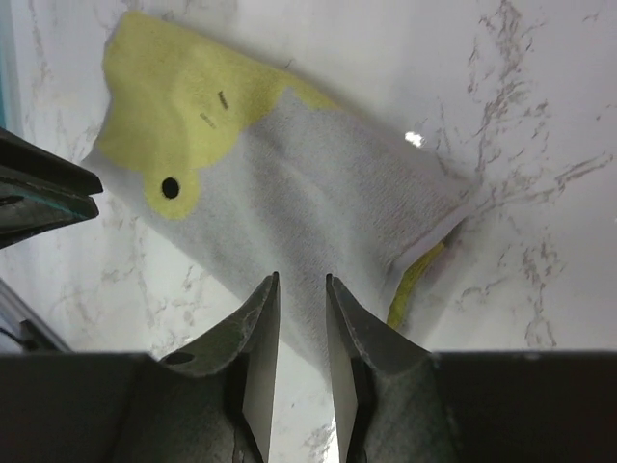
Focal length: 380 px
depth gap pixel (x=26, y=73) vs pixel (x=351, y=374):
317 millimeters
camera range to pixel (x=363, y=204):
183 millimeters
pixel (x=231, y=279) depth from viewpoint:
255 millimeters
